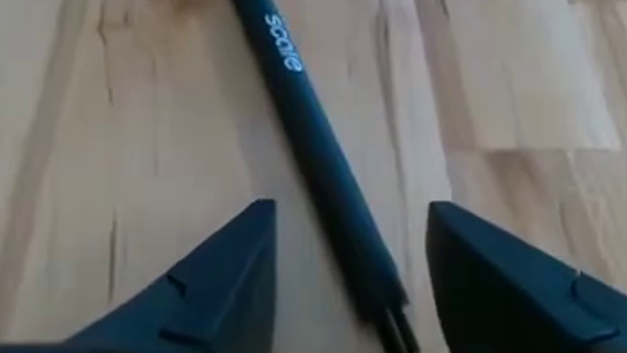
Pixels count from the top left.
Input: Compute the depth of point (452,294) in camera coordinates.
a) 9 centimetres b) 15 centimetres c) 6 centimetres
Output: a)
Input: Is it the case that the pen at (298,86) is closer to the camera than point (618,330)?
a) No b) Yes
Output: a)
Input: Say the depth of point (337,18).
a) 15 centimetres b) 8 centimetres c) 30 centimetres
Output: a)
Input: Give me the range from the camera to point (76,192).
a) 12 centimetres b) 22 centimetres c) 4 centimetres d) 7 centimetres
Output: a)
